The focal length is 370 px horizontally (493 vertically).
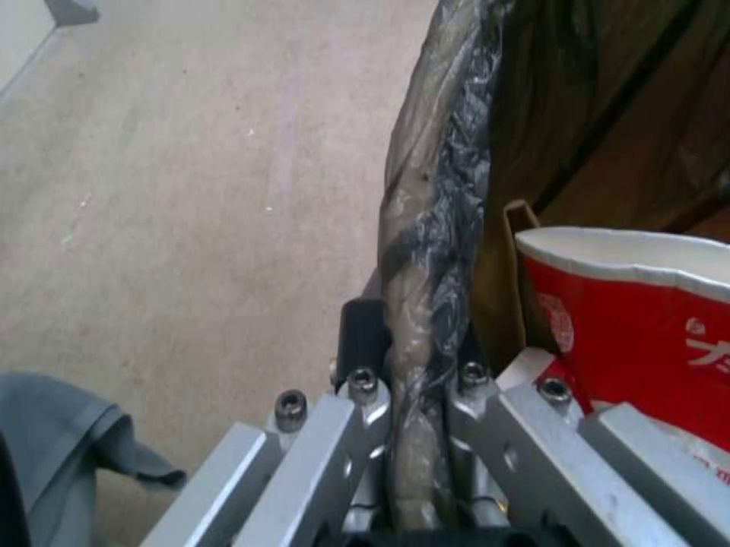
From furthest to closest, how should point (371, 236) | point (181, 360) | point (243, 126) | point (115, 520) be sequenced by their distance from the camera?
point (243, 126) > point (371, 236) > point (181, 360) > point (115, 520)

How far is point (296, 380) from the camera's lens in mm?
561

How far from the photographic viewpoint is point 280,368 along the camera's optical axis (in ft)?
1.873

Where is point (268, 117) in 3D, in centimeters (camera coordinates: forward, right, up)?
(86.5, -22.3, 27.9)

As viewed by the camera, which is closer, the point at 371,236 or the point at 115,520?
the point at 115,520

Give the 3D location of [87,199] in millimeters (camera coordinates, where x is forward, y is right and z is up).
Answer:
(789, -597, 124)

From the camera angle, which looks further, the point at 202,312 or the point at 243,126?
the point at 243,126

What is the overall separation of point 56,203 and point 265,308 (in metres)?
0.550

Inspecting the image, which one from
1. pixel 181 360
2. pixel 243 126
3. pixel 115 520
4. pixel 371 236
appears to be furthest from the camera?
pixel 243 126

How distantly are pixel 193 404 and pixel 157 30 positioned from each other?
91.3 cm

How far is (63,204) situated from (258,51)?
537 millimetres

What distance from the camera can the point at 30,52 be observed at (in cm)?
99.7

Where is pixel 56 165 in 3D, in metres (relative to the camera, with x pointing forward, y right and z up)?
(0.854, -0.718, 0.195)

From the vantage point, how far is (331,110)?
2.791 feet

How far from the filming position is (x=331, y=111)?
0.848 m

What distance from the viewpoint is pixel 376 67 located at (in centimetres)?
87.7

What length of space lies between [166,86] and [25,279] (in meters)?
0.487

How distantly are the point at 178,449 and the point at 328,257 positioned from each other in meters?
0.328

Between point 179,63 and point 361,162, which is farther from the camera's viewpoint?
point 179,63

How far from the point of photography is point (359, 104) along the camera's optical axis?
848 mm

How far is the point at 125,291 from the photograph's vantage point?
66.2 centimetres

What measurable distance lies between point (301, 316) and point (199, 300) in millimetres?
184

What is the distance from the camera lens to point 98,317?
63.8cm
